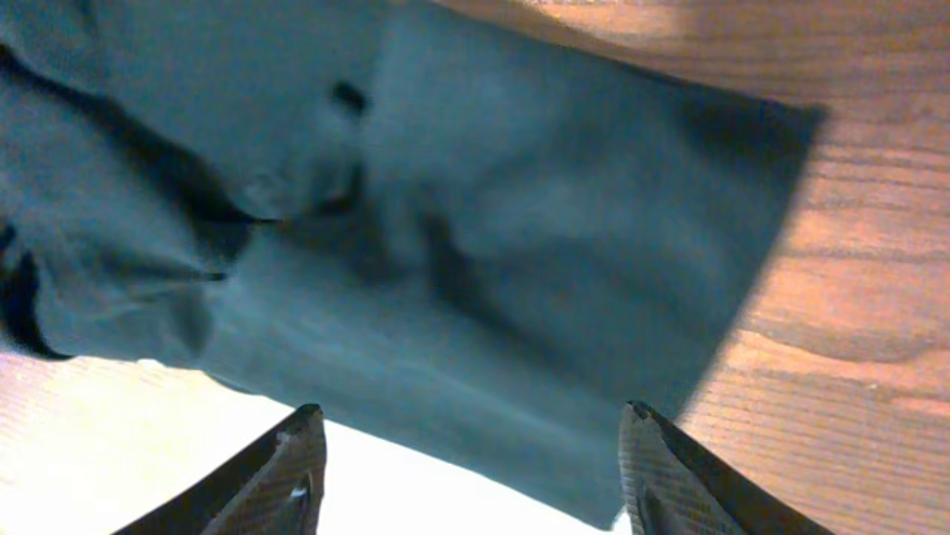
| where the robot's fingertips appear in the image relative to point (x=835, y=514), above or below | above |
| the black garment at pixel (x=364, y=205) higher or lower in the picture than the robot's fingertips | higher |
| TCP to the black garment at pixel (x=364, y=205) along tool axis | 13.0cm |
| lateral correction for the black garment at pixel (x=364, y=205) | left |
